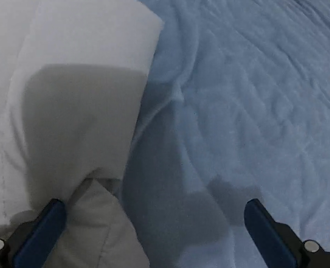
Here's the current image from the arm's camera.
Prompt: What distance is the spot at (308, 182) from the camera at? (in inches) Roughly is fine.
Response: around 6 in

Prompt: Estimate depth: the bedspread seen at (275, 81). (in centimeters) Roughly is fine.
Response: around 22 cm

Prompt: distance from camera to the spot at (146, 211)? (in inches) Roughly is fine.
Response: around 6 in

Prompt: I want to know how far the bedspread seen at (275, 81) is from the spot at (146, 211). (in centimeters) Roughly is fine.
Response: around 20 cm

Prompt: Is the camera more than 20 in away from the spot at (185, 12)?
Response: no

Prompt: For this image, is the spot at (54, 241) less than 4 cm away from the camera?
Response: no

